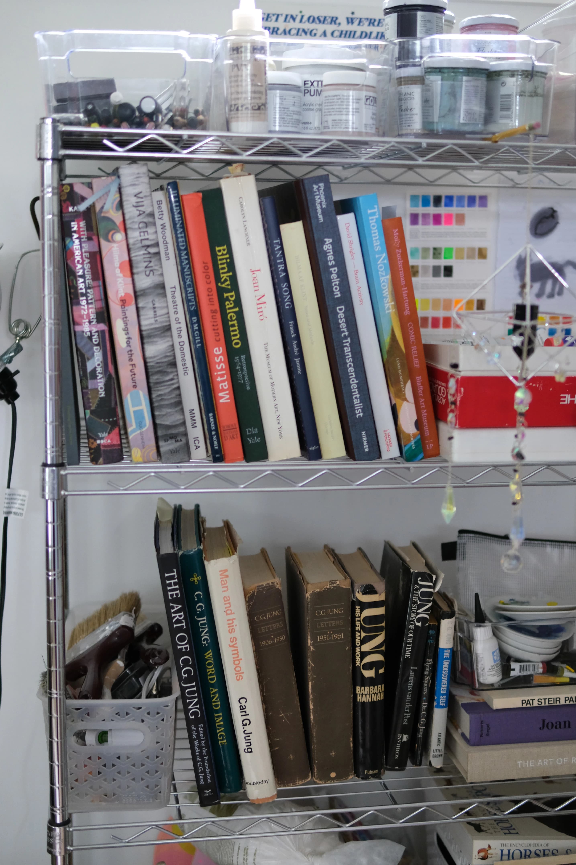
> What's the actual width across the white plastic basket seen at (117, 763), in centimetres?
14.3 cm
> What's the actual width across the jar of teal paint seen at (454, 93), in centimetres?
8.2 cm
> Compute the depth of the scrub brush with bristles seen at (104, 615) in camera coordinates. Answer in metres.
1.168 m
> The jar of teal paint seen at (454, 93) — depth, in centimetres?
101.0 cm
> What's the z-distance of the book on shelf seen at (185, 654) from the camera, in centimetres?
103.0 cm
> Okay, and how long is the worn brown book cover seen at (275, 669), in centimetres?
26.3 cm
